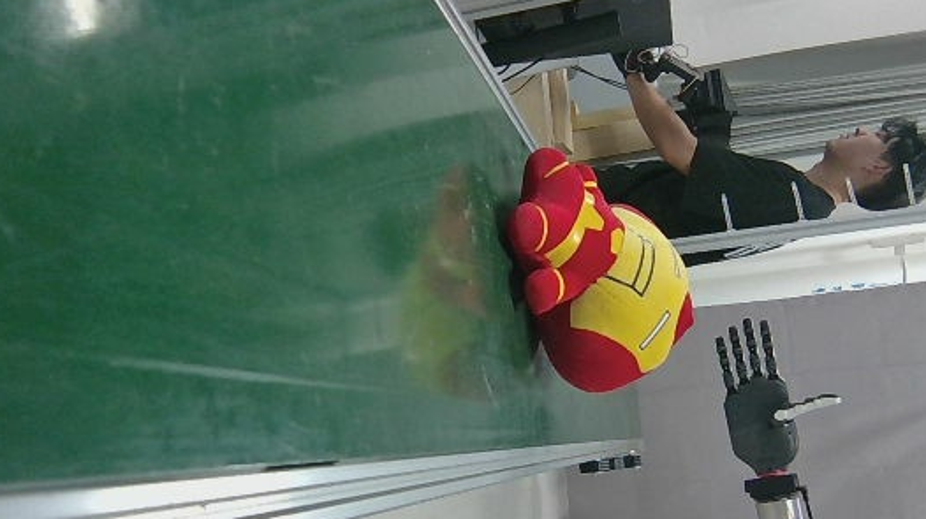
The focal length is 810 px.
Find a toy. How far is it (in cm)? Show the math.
Pixel: (609, 303)
Opposite edges: (552, 148), (641, 376)
Size in pixels = sqrt((641 - 552)^2 + (376 - 148)^2) = 245 px
True size ≈ 18.9 cm
Depth = focal length * true size / size in pixels = 810 * 18.9 / 245 = 62.5 cm
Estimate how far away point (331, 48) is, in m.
0.299
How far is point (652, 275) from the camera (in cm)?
61.4
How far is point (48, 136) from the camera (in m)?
0.158
